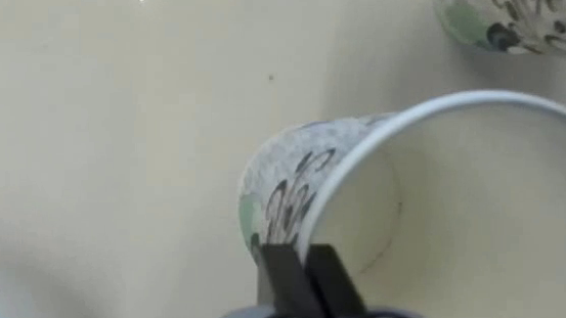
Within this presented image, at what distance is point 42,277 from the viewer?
33.1cm

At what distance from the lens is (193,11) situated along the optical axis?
0.339 metres

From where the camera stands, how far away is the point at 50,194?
1.078 ft

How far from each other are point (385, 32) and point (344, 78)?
1.12 inches

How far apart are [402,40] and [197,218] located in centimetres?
12.7

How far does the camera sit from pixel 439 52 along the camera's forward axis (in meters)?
0.373

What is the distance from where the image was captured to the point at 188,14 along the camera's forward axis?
1.110 ft

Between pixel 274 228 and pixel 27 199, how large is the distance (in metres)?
0.171

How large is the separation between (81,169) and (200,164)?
55 mm

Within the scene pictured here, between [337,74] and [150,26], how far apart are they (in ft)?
0.294

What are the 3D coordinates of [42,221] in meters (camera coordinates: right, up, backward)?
(-0.109, -0.028, -0.328)

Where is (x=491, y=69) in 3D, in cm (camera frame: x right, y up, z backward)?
(9.8, 4.2, -38.2)

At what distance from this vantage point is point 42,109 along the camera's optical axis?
0.324 meters

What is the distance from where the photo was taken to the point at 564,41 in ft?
0.929

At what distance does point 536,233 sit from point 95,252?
193 millimetres

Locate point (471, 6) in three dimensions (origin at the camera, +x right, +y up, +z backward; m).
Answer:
(0.076, 0.063, -0.332)

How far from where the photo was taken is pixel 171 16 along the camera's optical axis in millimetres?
336

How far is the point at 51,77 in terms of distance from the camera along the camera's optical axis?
1.063 feet
